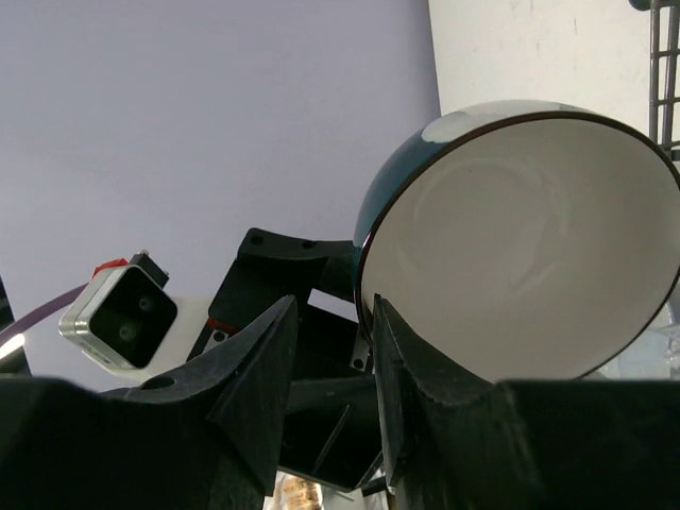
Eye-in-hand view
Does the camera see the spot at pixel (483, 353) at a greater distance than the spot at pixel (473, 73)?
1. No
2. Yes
1
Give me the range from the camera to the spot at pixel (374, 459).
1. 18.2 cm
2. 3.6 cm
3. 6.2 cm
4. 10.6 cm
1
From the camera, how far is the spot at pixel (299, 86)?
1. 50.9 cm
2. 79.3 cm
2
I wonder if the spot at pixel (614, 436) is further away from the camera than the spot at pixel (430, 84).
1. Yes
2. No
2
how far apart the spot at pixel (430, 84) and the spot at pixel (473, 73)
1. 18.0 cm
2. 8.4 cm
1
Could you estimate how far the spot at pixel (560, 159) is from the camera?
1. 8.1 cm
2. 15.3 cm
2
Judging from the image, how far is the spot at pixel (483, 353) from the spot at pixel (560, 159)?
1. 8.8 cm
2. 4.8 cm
1
